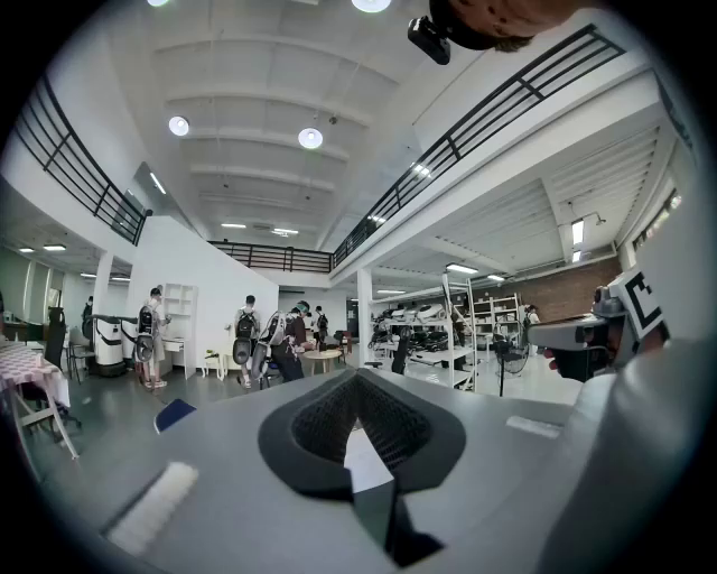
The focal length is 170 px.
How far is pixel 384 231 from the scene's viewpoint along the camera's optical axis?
2.77 metres

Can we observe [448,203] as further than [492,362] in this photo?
No

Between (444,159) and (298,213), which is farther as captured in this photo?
(298,213)

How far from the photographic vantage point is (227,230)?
7.09 meters

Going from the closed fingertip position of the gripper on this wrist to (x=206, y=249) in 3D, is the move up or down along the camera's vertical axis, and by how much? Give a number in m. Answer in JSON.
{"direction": "up", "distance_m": 0.880}

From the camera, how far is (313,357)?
227.7 centimetres

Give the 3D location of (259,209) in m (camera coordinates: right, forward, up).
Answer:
(-4.299, 6.358, 3.331)

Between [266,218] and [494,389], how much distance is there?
973.8 centimetres

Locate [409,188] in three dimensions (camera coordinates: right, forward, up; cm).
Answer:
(96.5, 288.0, 183.9)

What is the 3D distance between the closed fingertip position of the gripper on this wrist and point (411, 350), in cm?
247.9

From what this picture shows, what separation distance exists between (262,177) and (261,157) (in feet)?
2.61

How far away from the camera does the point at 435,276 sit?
540.2cm

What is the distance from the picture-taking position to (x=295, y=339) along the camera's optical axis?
1.98 m

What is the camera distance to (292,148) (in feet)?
13.55

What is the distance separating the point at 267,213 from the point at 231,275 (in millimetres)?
4775

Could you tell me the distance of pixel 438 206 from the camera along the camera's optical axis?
187.8cm

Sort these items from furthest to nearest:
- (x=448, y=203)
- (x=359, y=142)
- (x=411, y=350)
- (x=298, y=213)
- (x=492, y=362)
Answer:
(x=298, y=213) > (x=359, y=142) > (x=492, y=362) > (x=411, y=350) > (x=448, y=203)

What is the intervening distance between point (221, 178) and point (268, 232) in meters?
3.53

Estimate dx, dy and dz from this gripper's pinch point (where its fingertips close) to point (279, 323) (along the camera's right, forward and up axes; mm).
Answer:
(-959, 1792, -401)

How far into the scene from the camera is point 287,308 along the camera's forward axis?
5835mm

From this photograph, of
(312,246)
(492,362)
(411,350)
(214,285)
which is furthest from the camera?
(312,246)

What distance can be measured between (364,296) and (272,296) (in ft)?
6.90

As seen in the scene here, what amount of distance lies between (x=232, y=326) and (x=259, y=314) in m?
0.65

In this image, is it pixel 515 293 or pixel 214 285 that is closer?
pixel 214 285

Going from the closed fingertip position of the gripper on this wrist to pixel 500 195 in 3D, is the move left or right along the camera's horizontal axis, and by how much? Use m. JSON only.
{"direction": "right", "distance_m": 1.485}

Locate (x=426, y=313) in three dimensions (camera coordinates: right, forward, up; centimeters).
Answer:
(92.6, 220.3, -37.8)

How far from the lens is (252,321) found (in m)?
2.58
